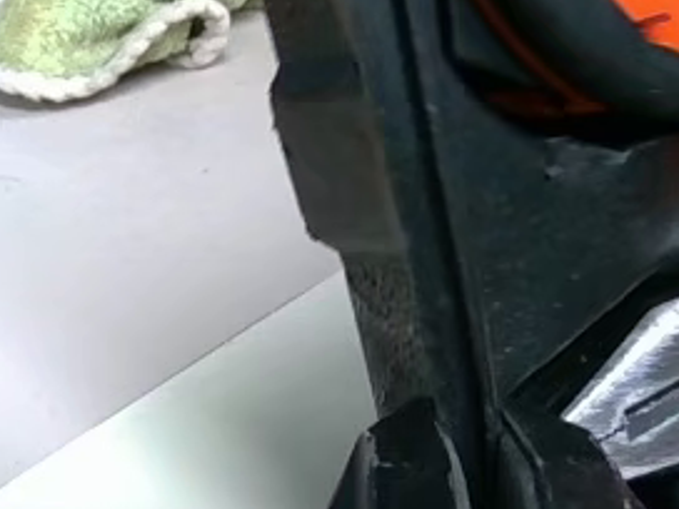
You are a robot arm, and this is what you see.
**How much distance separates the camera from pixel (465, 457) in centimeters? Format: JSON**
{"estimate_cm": 9.3}

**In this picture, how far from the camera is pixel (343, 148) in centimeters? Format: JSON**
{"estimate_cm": 8.9}

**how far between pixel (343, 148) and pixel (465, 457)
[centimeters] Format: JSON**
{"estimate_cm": 3.1}

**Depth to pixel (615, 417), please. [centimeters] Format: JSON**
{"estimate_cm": 10.7}

